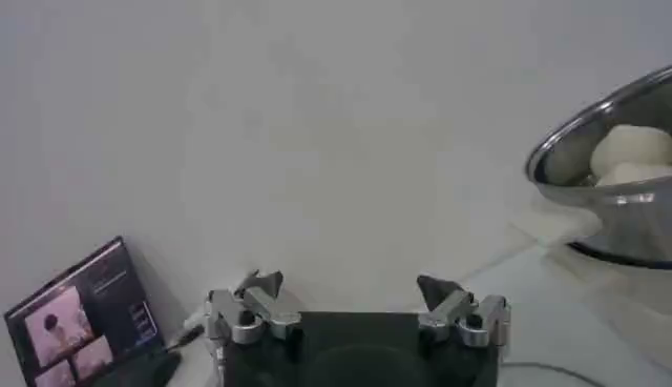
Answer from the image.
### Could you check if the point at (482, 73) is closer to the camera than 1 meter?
yes

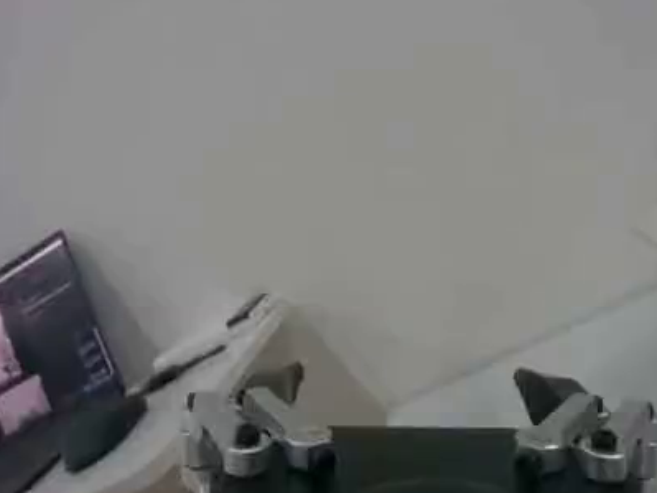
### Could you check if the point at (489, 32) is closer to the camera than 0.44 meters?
no

